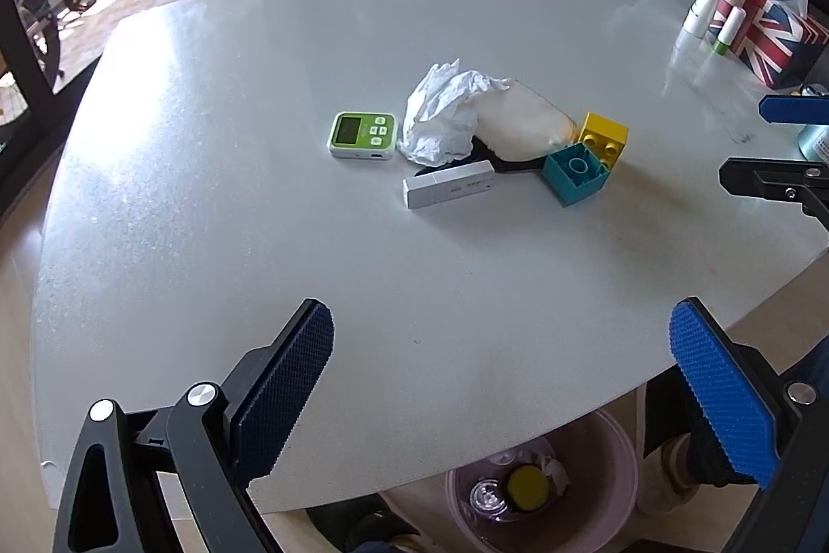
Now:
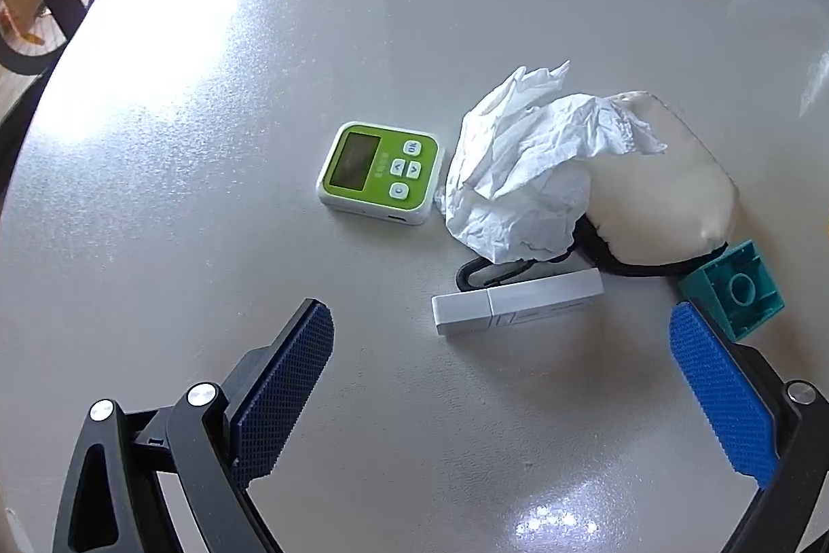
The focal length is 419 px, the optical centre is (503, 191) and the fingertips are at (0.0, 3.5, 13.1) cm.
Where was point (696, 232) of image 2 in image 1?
[546, 141]
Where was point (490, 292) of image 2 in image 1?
[434, 175]
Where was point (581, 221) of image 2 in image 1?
[475, 138]
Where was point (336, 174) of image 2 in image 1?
[339, 137]
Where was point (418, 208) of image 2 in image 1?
[388, 149]
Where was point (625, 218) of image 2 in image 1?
[501, 138]
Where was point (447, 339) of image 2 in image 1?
[413, 211]
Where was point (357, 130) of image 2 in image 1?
[346, 115]
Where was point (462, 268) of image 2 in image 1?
[416, 173]
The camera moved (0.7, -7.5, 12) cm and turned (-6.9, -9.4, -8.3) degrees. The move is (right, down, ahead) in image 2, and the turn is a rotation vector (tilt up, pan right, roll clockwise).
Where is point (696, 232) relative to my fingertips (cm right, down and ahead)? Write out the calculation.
In image 1: (546, 141)
Lens distortion: small
Without the rotation = (546, 141) rotated by (6.9, 9.4, 8.3) degrees = (630, 99)
Disparity in y = 99 − 232 = -133 px
Pixels from centre = 99 − 191 = -92 px
Depth = (focal length × move down − pixels from centre × move ahead) ÷ disparity = (419 × (-7.5) − (-92) × 12) ÷ (-133) = (-3142.5 − (-1104)) ÷ (-133) = -2038.5 ÷ (-133) = 15.3 cm
Right of the camera ≈ 7.7 cm
Down from the camera ≈ 1.6 cm
Offset = (right, down, depth) − fingertips = (7.7, 1.6, 15.3) − (0.0, 3.5, 13.1) = (7.7, -1.9, 2.2) cm
Would the fingertips close on that exact spot? no
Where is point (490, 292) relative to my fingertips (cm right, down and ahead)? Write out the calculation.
In image 1: (434, 175)
Lens distortion: small
Without the rotation = (434, 175) rotated by (6.9, 9.4, 8.3) degrees = (509, 120)
Disparity in y = 120 − 292 = -172 px
Pixels from centre = 120 − 191 = -71 px
Depth = (focal length × move down − pixels from centre × move ahead) ÷ disparity = (419 × (-7.5) − (-71) × 12) ÷ (-172) = (-3142.5 − (-852)) ÷ (-172) = -2290.5 ÷ (-172) = 13.3 cm
Right of the camera = (x − centre x) × depth ÷ focal length = (490 − 503) × 13.3 ÷ 419 = -0.4 cm
Down from the camera = (y − centre y) × depth ÷ focal length = (292 − 191) × 13.3 ÷ 419 = 3.2 cm
Offset = (right, down, depth) − fingertips = (-0.4, 3.2, 13.3) − (0.0, 3.5, 13.1) = (-0.4, -0.3, 0.2) cm
Would the fingertips close on that exact spot? yes
